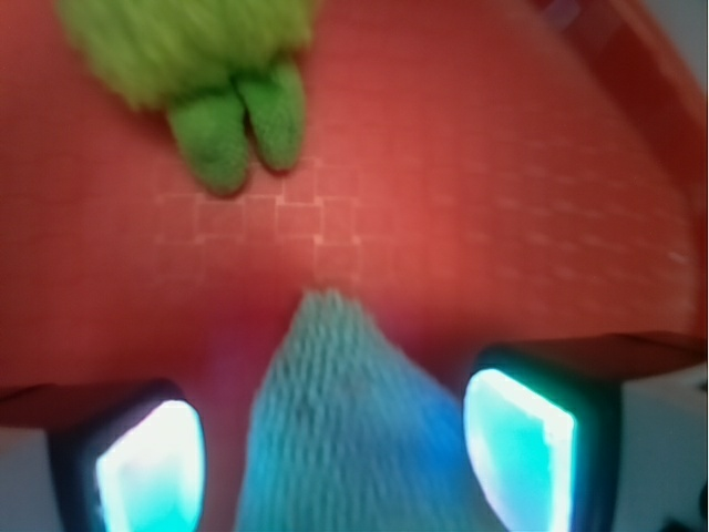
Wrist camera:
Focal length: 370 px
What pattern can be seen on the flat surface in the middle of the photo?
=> A woven, brick-like pattern
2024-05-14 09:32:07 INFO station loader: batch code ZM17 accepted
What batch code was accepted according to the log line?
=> ZM17
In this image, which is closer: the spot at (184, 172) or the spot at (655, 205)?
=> the spot at (184, 172)
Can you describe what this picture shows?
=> A blurry close-up of a red surface with a fuzzy green object at the top, a pale bluish textured object at the bottom, and two brightly lit gripper fingers at the lower edges.
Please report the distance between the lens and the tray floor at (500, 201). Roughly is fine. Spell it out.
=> ten centimetres
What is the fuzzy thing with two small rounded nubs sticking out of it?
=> Probably a plush toy
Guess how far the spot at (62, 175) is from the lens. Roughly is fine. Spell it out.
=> eight centimetres
